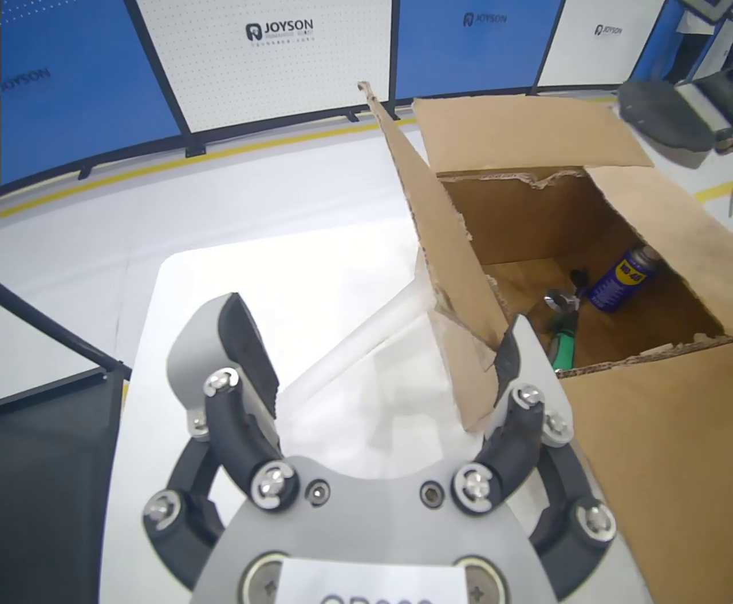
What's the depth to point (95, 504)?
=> 1.3 ft
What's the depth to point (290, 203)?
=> 5.1 ft
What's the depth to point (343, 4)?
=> 5.1 ft
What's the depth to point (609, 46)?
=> 7.4 ft
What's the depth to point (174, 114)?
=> 5.5 ft
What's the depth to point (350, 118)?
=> 7.0 ft
